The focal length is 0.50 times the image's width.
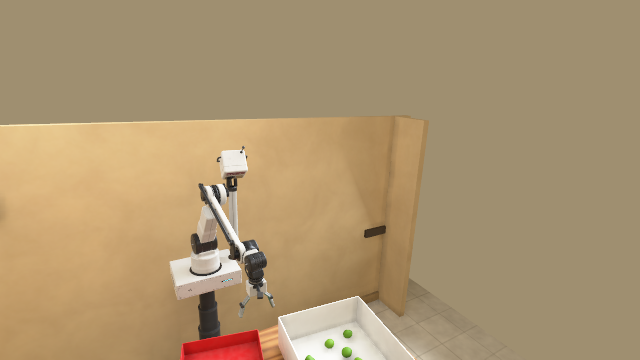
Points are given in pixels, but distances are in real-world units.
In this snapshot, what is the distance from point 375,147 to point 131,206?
6.535 feet

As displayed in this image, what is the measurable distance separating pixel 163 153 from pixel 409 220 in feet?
6.922

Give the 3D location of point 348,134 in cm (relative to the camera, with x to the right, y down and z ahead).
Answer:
(24.4, -38.9, 281.9)

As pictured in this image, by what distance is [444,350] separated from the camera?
114.35 inches

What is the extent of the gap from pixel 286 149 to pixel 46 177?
1476 mm

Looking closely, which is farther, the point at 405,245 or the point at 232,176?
the point at 405,245

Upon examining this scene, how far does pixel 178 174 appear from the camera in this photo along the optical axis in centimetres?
220.2

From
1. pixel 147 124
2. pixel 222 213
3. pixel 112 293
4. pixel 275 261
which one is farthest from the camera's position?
pixel 275 261

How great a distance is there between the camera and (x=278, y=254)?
278.1 cm

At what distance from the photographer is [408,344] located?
116.40 inches

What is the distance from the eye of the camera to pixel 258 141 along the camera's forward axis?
242.5cm

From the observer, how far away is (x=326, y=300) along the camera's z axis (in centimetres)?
321.1

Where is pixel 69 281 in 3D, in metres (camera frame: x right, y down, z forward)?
(-1.553, 0.629, 2.043)

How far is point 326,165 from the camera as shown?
2.789 meters

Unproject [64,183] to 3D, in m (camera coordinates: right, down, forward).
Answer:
(-1.471, 0.020, 1.897)

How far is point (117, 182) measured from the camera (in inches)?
80.01

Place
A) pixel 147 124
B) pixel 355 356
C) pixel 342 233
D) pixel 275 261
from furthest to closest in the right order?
pixel 342 233, pixel 275 261, pixel 147 124, pixel 355 356

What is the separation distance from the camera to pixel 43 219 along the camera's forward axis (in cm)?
189.2

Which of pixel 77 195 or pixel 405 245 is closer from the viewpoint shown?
pixel 77 195

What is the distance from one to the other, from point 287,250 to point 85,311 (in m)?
1.439

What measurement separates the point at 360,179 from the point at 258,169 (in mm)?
996

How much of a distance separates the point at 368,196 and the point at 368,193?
3.1 cm

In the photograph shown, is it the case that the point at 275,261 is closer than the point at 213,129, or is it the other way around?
the point at 213,129
